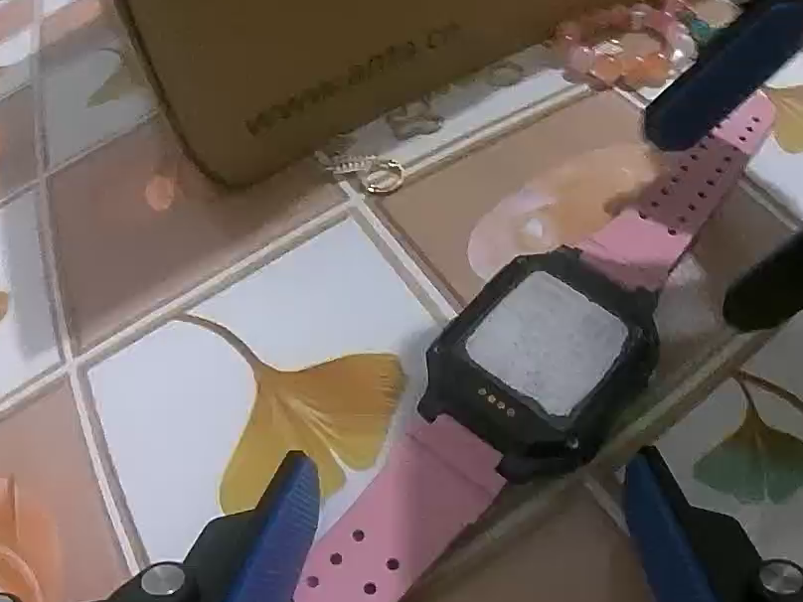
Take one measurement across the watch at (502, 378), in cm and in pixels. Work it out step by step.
True size ≈ 4.3 cm
Endpoints: (446, 327), (589, 459)
Size in the image = √((589 - 446)² + (459 - 327)²) = 195 px
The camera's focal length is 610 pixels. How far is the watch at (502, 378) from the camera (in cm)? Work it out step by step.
Depth = focal length · true size / size in the image = 610 · 4.3 / 195 = 13.5 cm
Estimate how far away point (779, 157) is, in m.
0.183
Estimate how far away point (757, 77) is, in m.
0.118
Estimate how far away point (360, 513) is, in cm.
12.4
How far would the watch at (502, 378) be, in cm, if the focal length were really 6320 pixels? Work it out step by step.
Depth = focal length · true size / size in the image = 6320 · 4.3 / 195 = 139.4 cm
